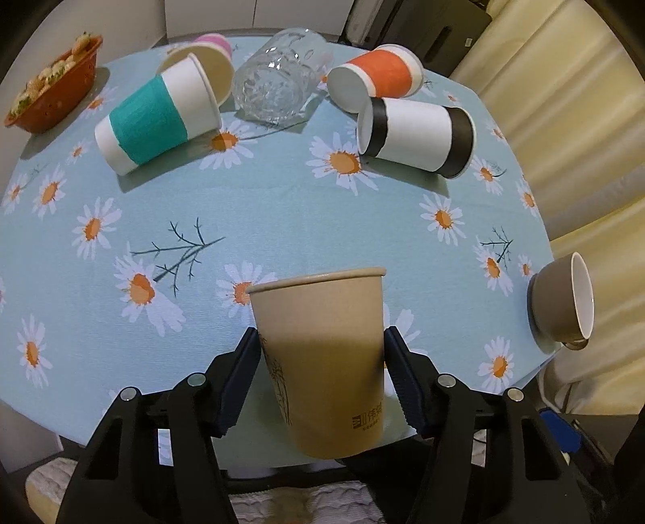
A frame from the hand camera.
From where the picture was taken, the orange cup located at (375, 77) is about 18cm away.
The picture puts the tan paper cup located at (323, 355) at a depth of 9cm.
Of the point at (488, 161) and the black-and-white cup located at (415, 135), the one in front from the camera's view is the black-and-white cup located at (415, 135).
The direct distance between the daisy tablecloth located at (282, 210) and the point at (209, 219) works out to 5cm.
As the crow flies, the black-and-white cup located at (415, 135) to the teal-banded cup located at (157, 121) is 19cm.
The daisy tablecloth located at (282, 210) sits 17cm from the camera.
